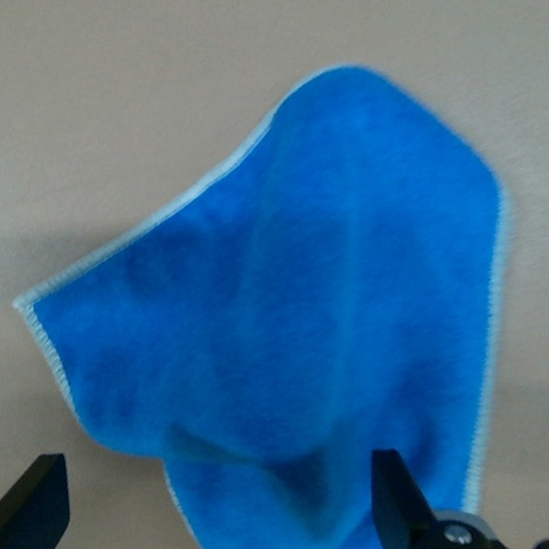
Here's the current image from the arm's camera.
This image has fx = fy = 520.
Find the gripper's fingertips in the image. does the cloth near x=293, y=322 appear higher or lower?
Higher

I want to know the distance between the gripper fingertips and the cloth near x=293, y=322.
Approx. 60 millimeters

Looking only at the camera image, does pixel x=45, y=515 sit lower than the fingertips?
Yes

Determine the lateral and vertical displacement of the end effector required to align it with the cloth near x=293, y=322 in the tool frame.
26 millimeters to the right, 35 millimeters up

